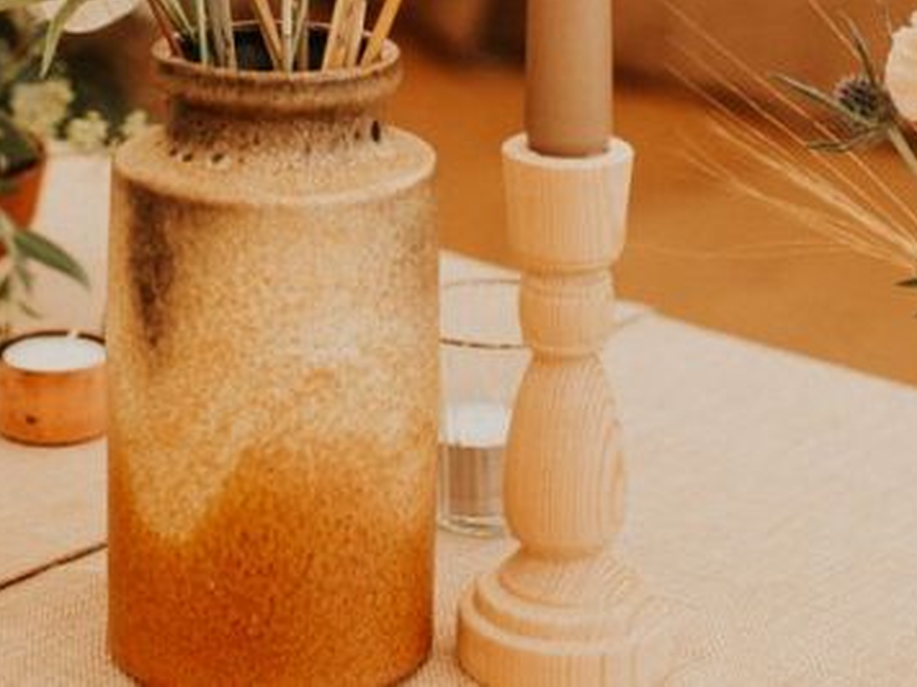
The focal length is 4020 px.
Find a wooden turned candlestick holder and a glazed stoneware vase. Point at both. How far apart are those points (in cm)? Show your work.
Wooden turned candlestick holder: at (567, 451), depth ≈ 112.8 cm
Glazed stoneware vase: at (269, 384), depth ≈ 109.8 cm
Gap across the image ≈ 8.6 cm
Depth gap = 112.8 - 109.8 = 3.0 cm
Straight-line distance = √(gap across the image² + depth gap²) = √(8.6² + 3.0²) = 9.1 cm
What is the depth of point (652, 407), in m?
1.41
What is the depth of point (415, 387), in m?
1.12
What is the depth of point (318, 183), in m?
1.10
